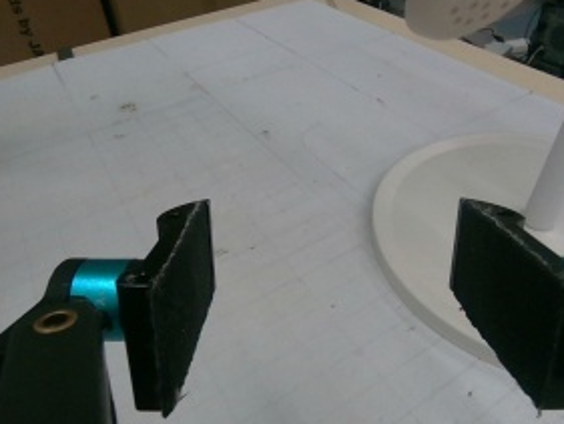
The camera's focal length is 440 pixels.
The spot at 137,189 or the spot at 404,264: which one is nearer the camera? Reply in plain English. The spot at 404,264 sits closer.
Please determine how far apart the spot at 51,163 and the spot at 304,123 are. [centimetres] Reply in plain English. Estimated: 22.6 cm.
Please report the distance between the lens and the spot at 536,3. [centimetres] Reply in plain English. The camera is 282.6 cm from the spot at 536,3.
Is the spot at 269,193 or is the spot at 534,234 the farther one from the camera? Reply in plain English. The spot at 269,193 is further.
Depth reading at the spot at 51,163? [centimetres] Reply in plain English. Approximately 38.2 cm.
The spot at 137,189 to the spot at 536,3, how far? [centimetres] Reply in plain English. It comes to 334.7 cm.
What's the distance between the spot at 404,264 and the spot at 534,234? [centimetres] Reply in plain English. Close to 8.6 cm.
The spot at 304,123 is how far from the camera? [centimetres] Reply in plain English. 40.2 cm or so.
